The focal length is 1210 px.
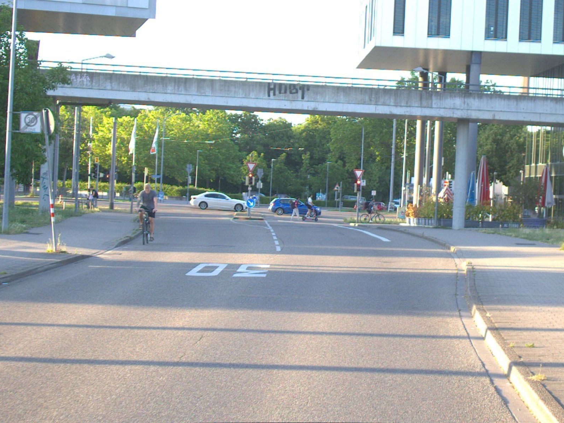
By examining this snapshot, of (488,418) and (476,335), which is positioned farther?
(476,335)

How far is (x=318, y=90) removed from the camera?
194 feet

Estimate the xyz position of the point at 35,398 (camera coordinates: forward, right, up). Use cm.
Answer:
(912, -186, -140)

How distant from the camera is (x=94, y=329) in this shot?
13944 millimetres

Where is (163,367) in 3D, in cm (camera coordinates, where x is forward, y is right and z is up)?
(1097, -108, -140)

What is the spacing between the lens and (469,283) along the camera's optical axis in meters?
22.4

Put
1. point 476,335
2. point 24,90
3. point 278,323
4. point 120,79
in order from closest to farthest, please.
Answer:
1. point 476,335
2. point 278,323
3. point 24,90
4. point 120,79

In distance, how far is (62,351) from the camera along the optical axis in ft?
39.1

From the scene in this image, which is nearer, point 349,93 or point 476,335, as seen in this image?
point 476,335

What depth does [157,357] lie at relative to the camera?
11511 mm

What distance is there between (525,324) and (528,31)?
5896 centimetres

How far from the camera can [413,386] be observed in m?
10.0

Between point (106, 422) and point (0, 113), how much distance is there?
1377 inches

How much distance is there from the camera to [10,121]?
4071 centimetres

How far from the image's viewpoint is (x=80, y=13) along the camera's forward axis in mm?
72868

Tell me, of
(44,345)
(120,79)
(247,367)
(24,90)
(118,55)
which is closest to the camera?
(247,367)

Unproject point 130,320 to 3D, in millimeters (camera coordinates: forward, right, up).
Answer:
(14876, -1859, -1332)

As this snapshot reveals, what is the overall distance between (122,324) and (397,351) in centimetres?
371

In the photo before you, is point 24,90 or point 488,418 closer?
point 488,418

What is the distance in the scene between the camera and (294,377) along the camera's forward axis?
10.4 m

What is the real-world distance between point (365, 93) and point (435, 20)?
13.6m

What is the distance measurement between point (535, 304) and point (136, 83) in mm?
44032

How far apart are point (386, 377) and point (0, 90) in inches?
1274
